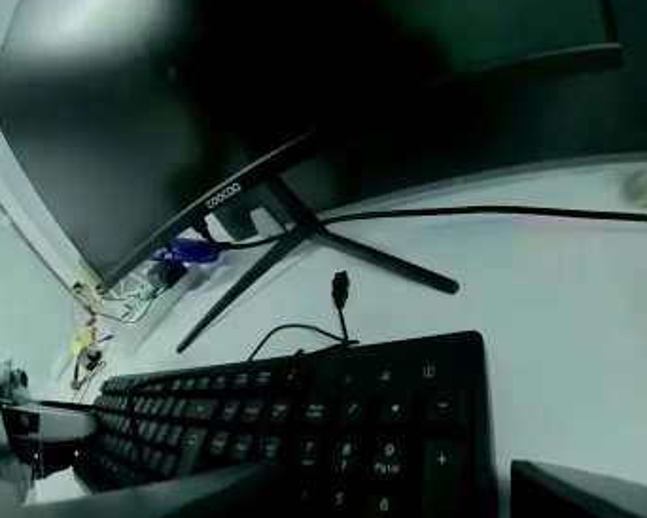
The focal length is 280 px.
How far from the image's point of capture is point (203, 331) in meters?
0.331

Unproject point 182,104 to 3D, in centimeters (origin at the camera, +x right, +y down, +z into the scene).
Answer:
(-11.4, -12.3, 22.0)

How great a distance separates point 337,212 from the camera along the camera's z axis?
0.373m

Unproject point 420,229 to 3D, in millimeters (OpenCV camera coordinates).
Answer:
(88, -29, 256)

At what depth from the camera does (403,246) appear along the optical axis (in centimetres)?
24.9

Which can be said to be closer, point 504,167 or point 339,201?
point 504,167

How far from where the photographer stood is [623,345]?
0.286ft

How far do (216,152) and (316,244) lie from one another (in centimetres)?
14.8

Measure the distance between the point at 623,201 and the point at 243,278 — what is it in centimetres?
38.5

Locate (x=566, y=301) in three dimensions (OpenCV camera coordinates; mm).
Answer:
(137, 19, 124)

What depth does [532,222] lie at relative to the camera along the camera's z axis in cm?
18.6

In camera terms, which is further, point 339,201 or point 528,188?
point 339,201

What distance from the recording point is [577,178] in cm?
19.5

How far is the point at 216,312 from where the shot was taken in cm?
34.1

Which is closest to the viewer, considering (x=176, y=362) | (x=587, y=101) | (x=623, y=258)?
(x=623, y=258)

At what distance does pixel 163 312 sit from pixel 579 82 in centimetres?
63.6

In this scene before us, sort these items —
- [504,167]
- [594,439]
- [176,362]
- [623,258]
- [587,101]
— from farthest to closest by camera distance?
1. [176,362]
2. [504,167]
3. [587,101]
4. [623,258]
5. [594,439]

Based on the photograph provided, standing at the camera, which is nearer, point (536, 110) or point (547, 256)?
point (547, 256)

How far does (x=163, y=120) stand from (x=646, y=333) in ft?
1.184

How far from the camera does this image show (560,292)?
0.131 m

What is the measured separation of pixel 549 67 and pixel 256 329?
11.66 inches

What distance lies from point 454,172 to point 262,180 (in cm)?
19.0

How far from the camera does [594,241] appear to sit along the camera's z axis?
0.142m
